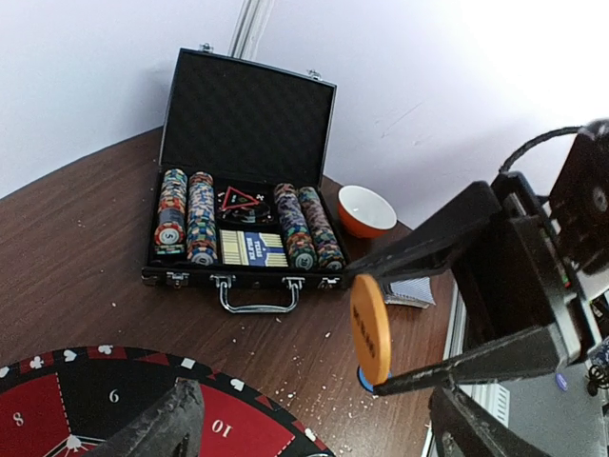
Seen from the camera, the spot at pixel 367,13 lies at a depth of 54.8 centimeters.
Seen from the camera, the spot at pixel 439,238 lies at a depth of 13.4 centimeters.
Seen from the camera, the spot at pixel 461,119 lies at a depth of 57.4 centimeters.
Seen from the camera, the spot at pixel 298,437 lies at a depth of 29.2 centimeters.
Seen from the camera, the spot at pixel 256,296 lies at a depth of 41.0 centimeters.
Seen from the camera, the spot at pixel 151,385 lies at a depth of 27.5 centimeters.
